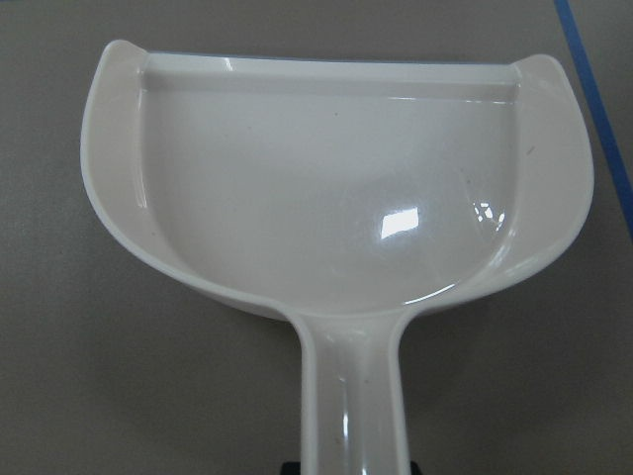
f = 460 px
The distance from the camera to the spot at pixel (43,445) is 22.2 cm.
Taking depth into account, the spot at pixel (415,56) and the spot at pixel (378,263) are 14.9 cm apart.
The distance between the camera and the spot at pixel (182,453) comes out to 22.3 cm.
